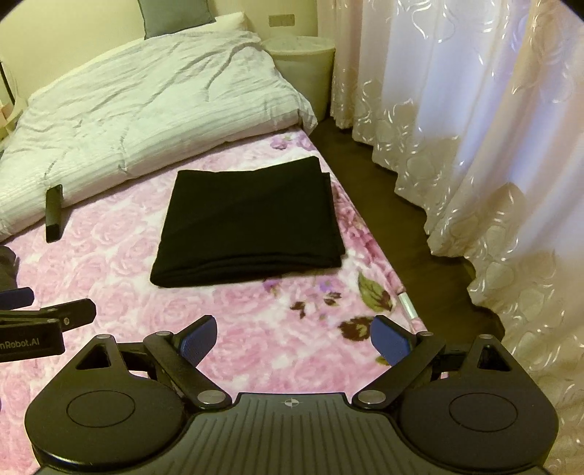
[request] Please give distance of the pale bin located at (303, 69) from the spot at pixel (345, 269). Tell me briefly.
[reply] 124.6 centimeters or so.
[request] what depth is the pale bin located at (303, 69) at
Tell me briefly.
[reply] Estimated at 120.0 centimeters.
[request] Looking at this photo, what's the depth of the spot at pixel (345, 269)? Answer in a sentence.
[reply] I'd estimate 43.9 centimeters.
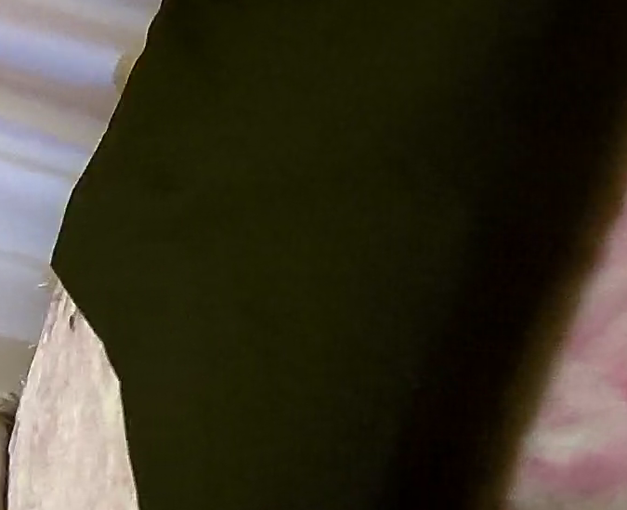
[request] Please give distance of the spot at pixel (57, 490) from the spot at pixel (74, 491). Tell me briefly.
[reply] 7.9 centimeters or so.
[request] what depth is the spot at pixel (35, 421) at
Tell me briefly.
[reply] Estimated at 76.2 centimeters.
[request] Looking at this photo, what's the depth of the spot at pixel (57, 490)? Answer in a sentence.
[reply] I'd estimate 59.7 centimeters.
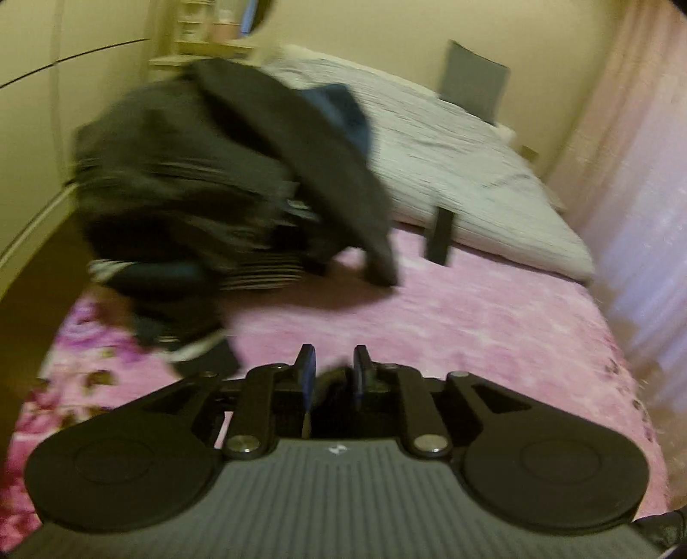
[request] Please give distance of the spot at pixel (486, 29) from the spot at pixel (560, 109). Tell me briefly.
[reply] 75.6 centimeters or so.
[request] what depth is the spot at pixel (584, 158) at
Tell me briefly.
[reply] Estimated at 155.1 centimeters.
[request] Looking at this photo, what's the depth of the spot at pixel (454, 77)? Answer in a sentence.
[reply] I'd estimate 155.2 centimeters.
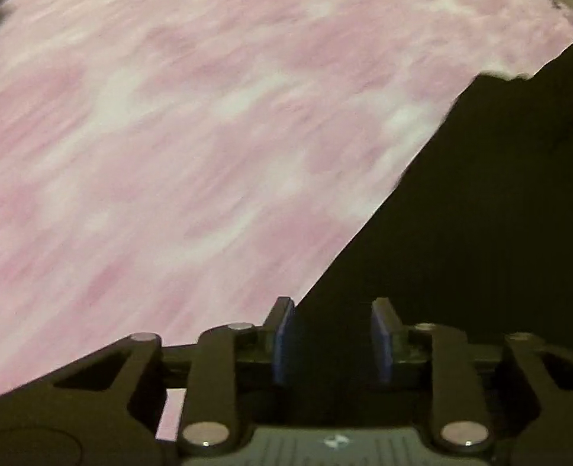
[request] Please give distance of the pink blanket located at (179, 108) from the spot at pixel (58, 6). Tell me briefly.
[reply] 19.6 centimeters or so.
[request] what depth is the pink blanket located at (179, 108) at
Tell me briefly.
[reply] Estimated at 33.2 centimeters.
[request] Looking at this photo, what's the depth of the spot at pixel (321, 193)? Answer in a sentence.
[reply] I'd estimate 32.1 centimeters.
